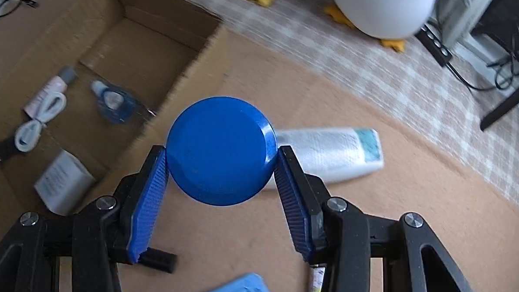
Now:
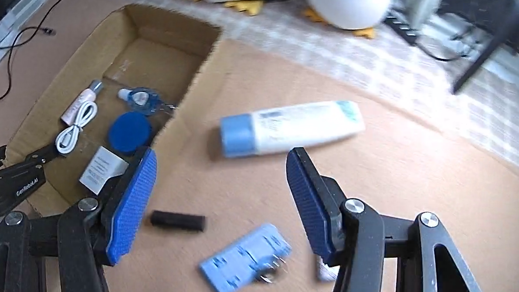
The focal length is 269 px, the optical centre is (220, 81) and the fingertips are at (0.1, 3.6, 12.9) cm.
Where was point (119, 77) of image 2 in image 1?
[95, 65]
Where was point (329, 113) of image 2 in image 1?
[345, 145]
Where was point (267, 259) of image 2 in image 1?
out of view
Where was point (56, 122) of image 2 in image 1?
[19, 113]
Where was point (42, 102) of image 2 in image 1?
[3, 88]
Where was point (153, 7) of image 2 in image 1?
out of view
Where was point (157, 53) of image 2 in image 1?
[142, 40]
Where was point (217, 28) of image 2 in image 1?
[217, 16]
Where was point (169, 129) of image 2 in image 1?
[146, 138]
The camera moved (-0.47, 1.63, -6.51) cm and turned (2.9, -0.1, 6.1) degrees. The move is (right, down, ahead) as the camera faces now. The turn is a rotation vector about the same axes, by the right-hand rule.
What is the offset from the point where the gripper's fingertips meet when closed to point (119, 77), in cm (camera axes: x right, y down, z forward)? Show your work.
Match in image 1: (95, 65)
Lens distortion: too large to triangulate
Depth ≈ 34.0 cm
Right of the camera ≈ -13.4 cm
Down from the camera ≈ -0.6 cm
From the fingertips = (right, down, depth) - fingertips = (-13.4, -0.6, 34.0) - (0.1, 3.6, 12.9) = (-13.5, -4.2, 21.1) cm
Is that point where the fingertips would close? no
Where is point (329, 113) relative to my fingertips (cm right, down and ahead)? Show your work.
Match in image 1: (345, 145)
Lens distortion: significant, but it mostly cancels in the depth
With the camera's turn undone = (345, 145) rotated by (-2.9, 0.1, -6.1) degrees = (354, 146)
Disparity in y = 146 - 113 = 33 px
Pixels from centre = 146 - 81 = 65 px
Depth = (focal length · move down - pixels from centre · move ahead) / disparity = (269 · 1.63 - 65 · (-6.51)) / 33 = (438.47 - (-423.15)) / 33 = 861.62 / 33 = 26.1 cm
Right of the camera ≈ 11.3 cm
Down from the camera ≈ 3.3 cm
From the fingertips = (right, down, depth) - fingertips = (11.3, 3.3, 26.1) - (0.1, 3.6, 12.9) = (11.2, -0.3, 13.2) cm
Is that point where the fingertips would close? no
